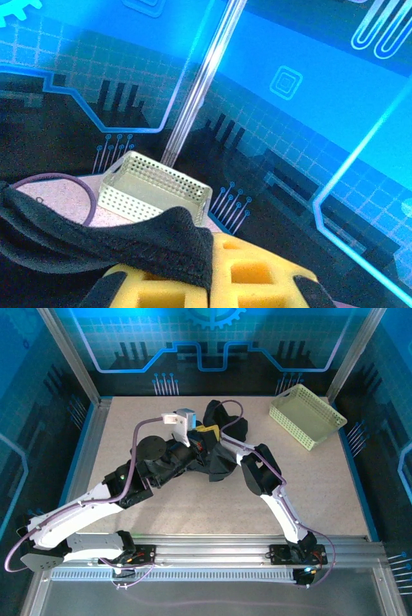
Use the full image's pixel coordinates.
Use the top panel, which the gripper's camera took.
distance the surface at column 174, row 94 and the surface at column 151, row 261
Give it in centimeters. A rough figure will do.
roughly 80 centimeters
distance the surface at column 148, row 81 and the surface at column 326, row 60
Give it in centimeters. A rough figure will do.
roughly 47 centimeters
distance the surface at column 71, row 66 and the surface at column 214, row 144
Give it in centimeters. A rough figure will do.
roughly 47 centimeters
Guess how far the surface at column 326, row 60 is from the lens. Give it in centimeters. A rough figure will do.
roughly 62 centimeters
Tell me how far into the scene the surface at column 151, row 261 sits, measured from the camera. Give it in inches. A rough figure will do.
roughly 3 inches
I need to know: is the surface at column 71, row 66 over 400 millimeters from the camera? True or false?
true
